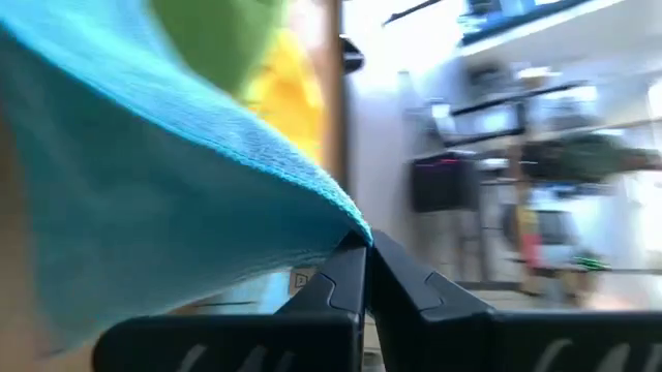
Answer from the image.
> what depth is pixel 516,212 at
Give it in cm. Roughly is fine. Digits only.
297
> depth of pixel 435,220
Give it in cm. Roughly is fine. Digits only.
305
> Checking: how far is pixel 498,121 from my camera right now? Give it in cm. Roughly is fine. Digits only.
321
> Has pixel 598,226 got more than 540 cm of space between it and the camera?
No
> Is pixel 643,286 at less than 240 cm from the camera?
No
